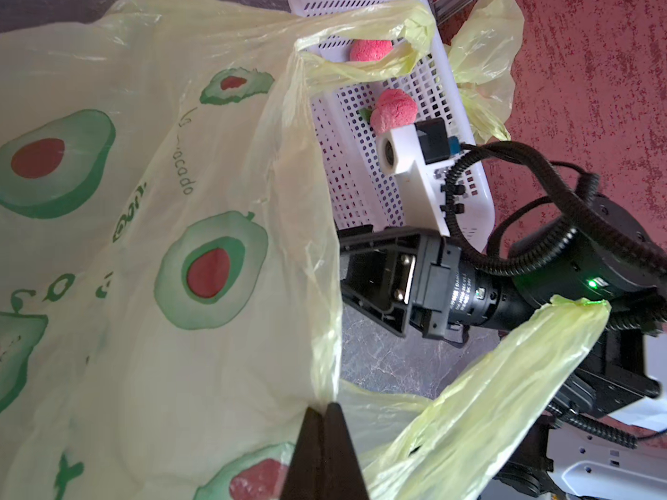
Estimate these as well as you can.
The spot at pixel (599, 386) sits 0.230 meters from the camera.
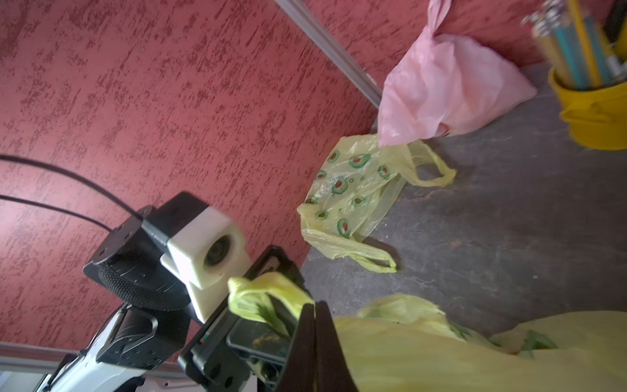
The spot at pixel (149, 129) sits 0.530 meters from the camera.
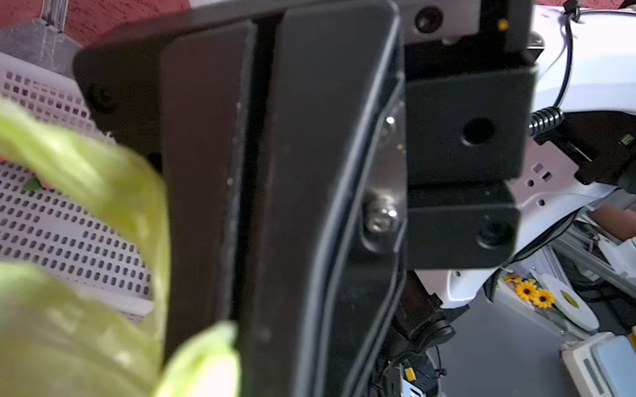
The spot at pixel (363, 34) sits 0.065 meters from the camera.
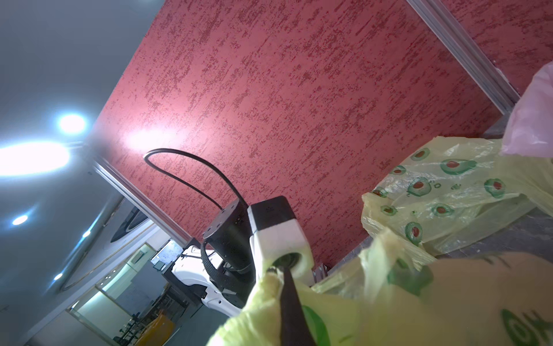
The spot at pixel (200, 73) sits 0.618 meters from the camera.
